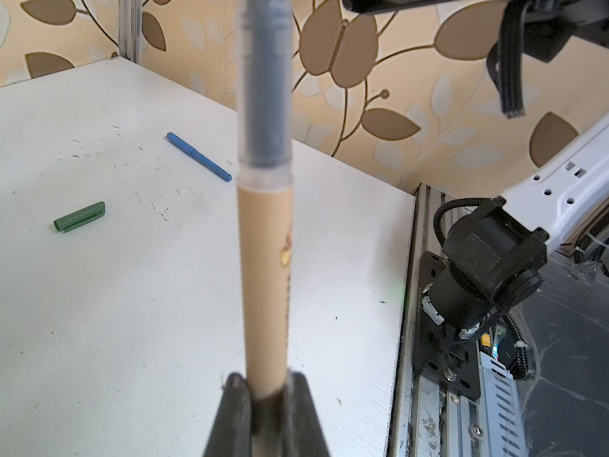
Tell me which of point (489, 416) and point (502, 342) is more distant from the lens. Tell me briefly.
=> Looking at point (489, 416) and point (502, 342), the one further back is point (502, 342).
Along the viewing direction, how far away is point (448, 183) in millimetres? Tell me briefly.
=> From where the picture was taken, point (448, 183) is about 704 mm away.
Point to the green cap.
=> (79, 218)
